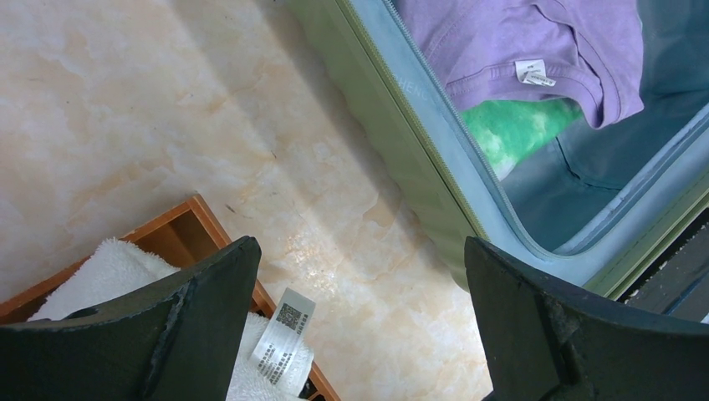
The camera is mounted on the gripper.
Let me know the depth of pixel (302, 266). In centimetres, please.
31.3 cm
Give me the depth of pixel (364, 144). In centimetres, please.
32.7 cm
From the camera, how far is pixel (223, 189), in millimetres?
288 mm
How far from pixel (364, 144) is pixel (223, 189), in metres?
0.127 m
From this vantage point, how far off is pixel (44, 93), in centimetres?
24.4 cm
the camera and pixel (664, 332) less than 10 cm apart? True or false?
True
